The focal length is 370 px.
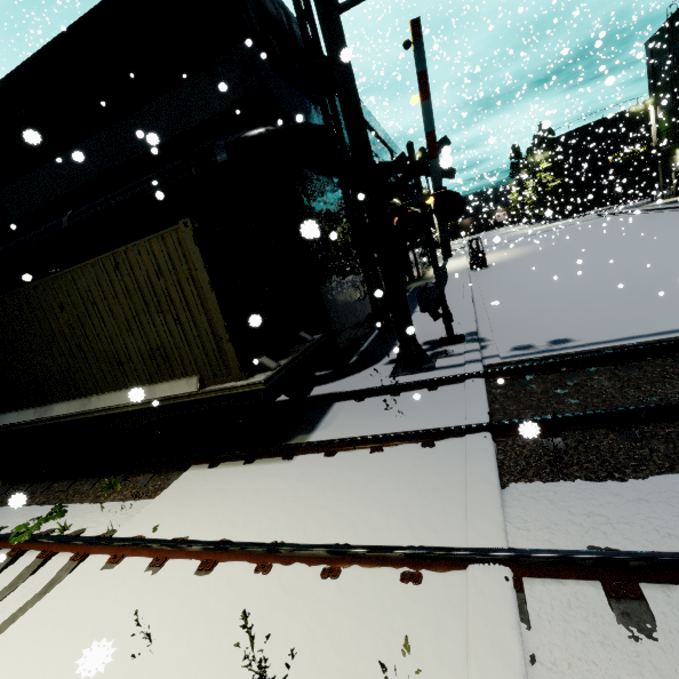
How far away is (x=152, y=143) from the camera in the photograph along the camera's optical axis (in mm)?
5276

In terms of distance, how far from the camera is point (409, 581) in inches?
127

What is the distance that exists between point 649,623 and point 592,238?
29.4 m

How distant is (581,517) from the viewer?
348 cm

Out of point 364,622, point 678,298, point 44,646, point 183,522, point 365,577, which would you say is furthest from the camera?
point 678,298

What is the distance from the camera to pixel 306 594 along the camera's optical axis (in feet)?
11.1

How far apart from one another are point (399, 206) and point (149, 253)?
6.02 metres

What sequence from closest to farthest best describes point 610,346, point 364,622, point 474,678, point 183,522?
point 474,678 < point 364,622 < point 183,522 < point 610,346

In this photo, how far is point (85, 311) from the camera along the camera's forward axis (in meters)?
6.77

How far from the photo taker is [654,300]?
9.65 meters

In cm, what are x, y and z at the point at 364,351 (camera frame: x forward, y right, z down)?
(1175, 78, 40)

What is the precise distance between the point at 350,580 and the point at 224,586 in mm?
1377

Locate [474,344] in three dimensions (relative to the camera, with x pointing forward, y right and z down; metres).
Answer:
(9.19, 3.40, 0.14)

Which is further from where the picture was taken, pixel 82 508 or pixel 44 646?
pixel 82 508

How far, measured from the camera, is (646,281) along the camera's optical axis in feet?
37.8

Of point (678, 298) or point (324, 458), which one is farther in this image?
point (678, 298)

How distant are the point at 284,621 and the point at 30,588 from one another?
402cm

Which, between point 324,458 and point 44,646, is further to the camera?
point 324,458

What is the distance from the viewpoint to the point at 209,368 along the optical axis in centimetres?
625

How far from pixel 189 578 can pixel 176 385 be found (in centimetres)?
330

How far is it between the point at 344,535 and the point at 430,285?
23.1ft

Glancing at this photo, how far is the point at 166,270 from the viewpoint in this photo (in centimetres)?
600

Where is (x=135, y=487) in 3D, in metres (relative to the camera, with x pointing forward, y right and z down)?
(6.90, -3.90, 2.83)
